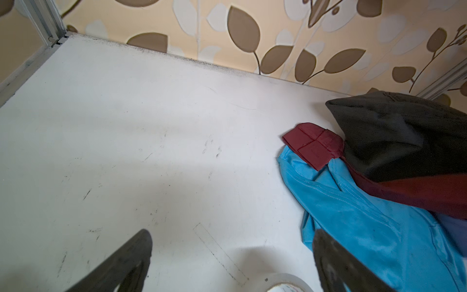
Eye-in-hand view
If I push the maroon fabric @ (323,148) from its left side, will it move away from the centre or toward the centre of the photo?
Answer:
Away from the centre.
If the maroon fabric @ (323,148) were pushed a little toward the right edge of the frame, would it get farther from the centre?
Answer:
Yes.
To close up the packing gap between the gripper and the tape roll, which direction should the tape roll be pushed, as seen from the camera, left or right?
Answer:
Left.
